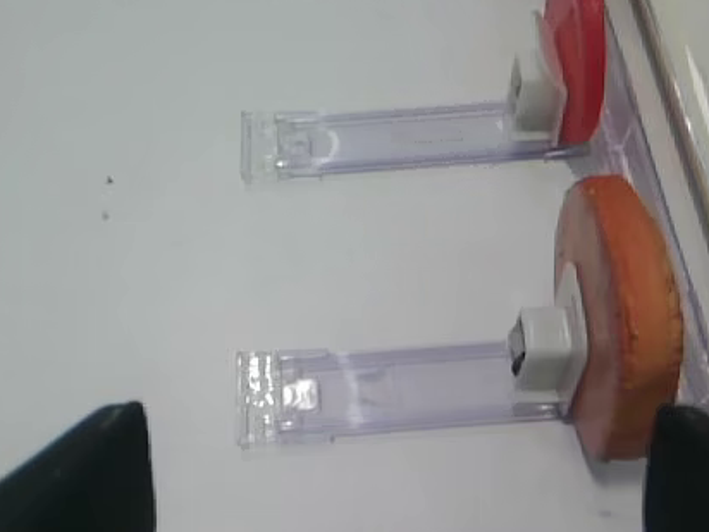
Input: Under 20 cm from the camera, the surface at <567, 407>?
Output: nope
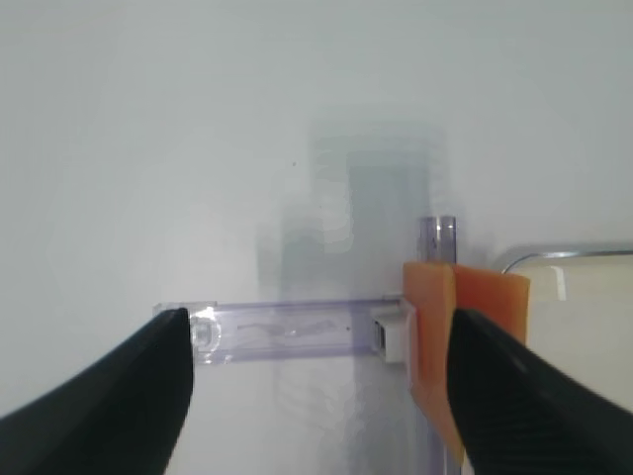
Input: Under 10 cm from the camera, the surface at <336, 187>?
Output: nope
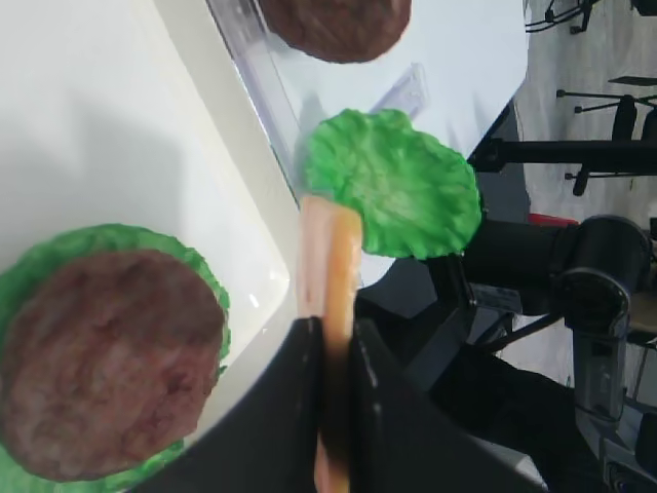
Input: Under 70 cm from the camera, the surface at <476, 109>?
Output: yep
